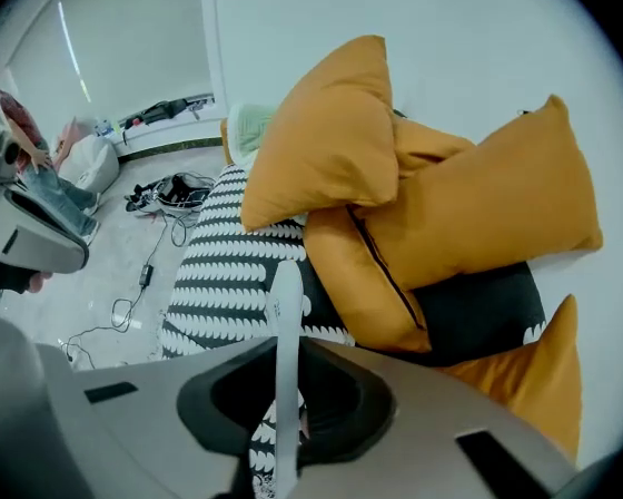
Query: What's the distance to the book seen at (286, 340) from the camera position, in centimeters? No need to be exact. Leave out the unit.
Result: 9
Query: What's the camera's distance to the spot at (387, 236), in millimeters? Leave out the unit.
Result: 253
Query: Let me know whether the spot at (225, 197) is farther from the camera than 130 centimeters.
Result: nope
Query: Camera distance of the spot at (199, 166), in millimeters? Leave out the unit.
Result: 1213
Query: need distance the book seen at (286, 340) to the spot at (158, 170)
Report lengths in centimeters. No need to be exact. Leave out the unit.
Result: 197
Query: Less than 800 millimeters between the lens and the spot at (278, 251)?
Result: yep
